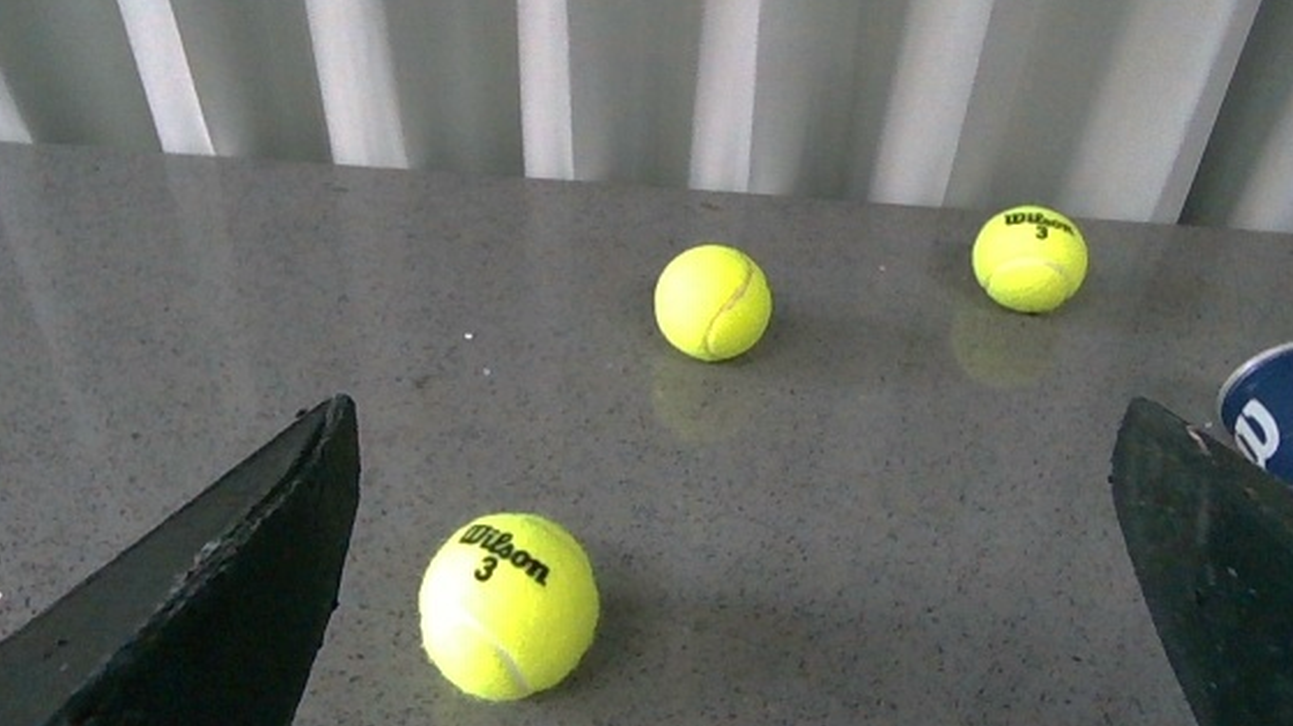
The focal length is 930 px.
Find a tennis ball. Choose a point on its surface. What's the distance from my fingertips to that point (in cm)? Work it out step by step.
Where the fingertips would meet: at (725, 437), depth ≈ 10.2 cm
Tennis ball: at (507, 604), depth ≈ 32.9 cm
Forward = object depth - fingertip depth = 32.9 - 10.2 = 22.7 cm
Right of the fingertips ≈ -5.8 cm
Down from the fingertips ≈ 10.8 cm
Straight-line distance = sqrt(forward^2 + right^2 + down^2) = sqrt(22.7^2 + (-5.8)^2 + 10.8^2) = 25.8 cm
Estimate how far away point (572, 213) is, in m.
0.68
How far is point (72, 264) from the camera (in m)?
0.59
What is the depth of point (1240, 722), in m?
0.08
